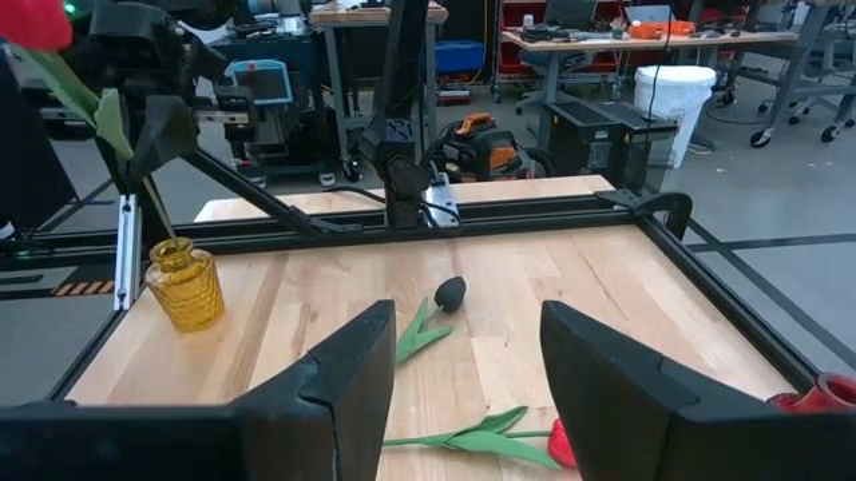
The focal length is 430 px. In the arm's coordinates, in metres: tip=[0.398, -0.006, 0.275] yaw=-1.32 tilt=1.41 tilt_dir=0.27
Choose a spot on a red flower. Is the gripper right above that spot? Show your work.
Red flower: pixel (559, 452)
Going straight down, the gripper lands: below the image
Gap right in the image: about 0.078 m
Gap up in the image: about 0.136 m
Image right, in the arm's axes = (cos(yaw), sin(yaw)) = (cos(-1.32), sin(-1.32)) = (0.248, -0.969)
Image up, in the arm's axes = (-sin(yaw), cos(yaw)) = (0.969, 0.248)
Move = gap right * image right + gap up * image up = 0.078 * (0.248, -0.969) + 0.136 * (0.969, 0.248) = (0.151, -0.042) m
Target = tip + move = (0.398, -0.006) + (0.151, -0.042) = (0.549, -0.048) m
Length of the move = sqrt(0.151^2 + (-0.042)^2) = 0.157 m
Lined up (within 0.02 m)? 0.157 >= 0.02, so no
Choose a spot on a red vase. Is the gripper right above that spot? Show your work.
Red vase: pixel (831, 396)
Going straight down, the gripper lands: below the image
Gap right in the image: about 0.228 m
Gap up in the image: about 0.101 m
Image right, in the arm's axes = (cos(yaw), sin(yaw)) = (cos(-1.32), sin(-1.32)) = (0.248, -0.969)
Image up, in the arm's axes = (-sin(yaw), cos(yaw)) = (0.969, 0.248)
Move = gap right * image right + gap up * image up = 0.228 * (0.248, -0.969) + 0.101 * (0.969, 0.248) = (0.154, -0.196) m
Target = tip + move = (0.398, -0.006) + (0.154, -0.196) = (0.552, -0.202) m
Length of the move = sqrt(0.154^2 + (-0.196)^2) = 0.249 m
Lined up (within 0.02 m)? 0.249 >= 0.02, so no
